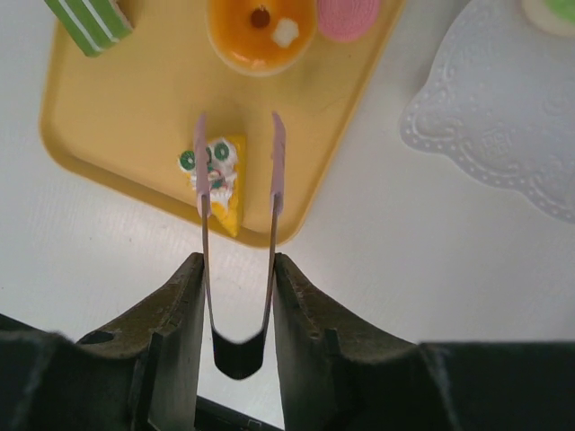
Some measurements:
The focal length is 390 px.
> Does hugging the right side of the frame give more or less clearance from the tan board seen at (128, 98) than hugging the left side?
More
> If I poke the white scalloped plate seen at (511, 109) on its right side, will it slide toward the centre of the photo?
Yes
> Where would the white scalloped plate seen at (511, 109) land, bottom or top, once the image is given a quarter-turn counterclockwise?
Top
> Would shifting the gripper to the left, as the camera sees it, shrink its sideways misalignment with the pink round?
No
